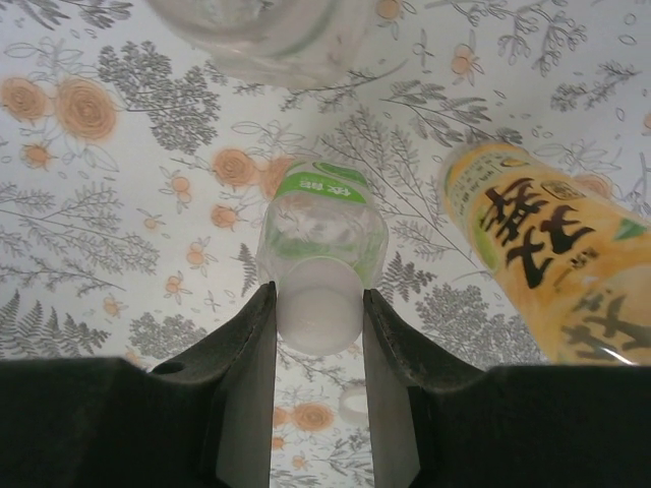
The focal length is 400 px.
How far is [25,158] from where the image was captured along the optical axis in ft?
0.94

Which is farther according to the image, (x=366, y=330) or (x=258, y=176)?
(x=258, y=176)

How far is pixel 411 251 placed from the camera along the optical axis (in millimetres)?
313

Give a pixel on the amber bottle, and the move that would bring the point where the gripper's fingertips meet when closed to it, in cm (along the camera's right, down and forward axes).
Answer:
(549,254), offset (8.5, -1.5, 0.0)

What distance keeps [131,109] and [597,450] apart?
1.002 feet

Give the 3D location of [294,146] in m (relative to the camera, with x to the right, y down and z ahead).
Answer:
(-0.023, -0.067, 0.280)

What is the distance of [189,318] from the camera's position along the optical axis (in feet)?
1.13

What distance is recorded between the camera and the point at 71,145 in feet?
0.93

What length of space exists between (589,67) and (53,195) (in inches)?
15.16

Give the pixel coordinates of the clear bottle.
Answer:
[254,31]

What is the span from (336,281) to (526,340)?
0.904 ft

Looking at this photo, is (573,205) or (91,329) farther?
(91,329)

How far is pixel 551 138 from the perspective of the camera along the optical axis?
10.78 inches

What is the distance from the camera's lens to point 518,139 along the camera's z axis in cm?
27.5

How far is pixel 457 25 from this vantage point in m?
0.25

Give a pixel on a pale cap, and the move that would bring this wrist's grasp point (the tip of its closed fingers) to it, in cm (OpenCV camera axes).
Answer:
(320, 320), offset (-0.1, 0.9, -0.8)

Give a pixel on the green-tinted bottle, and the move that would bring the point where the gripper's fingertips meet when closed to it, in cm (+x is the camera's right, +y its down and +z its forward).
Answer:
(320,234), offset (-0.1, -2.2, 1.4)

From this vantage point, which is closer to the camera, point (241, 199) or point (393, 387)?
point (393, 387)

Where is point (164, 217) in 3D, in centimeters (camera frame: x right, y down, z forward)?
(-12.5, -1.9, 30.5)

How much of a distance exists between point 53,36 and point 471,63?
267mm

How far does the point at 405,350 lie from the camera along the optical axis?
0.09 meters
